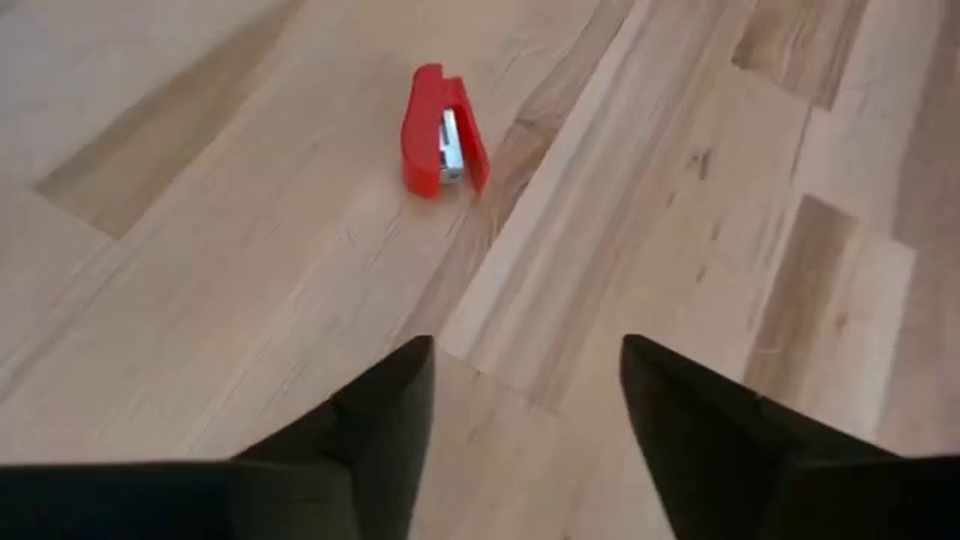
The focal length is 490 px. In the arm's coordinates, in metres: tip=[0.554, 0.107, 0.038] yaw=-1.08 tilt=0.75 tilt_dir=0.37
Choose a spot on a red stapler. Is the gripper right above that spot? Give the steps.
Red stapler: pixel (443, 132)
Spot straight below the gripper: (513, 377)
Gap right in the image ≈ -0.023 m
Gap up in the image ≈ 0.069 m
Image right, in the arm's axes = (cos(yaw), sin(yaw)) = (cos(-1.08), sin(-1.08)) = (0.471, -0.882)
Image up, in the arm's axes = (-sin(yaw), cos(yaw)) = (0.882, 0.471)
Move = gap right × image right + gap up × image up = -0.023 × (0.471, -0.882) + 0.069 × (0.882, 0.471) = (0.050, 0.053) m
New position = tip + move = (0.554, 0.107) + (0.050, 0.053) = (0.604, 0.160) m
Length of the move = √(0.050² + 0.053²) = 0.073 m
Lined up (within 0.02 m)? 0.073 ≥ 0.02, so no
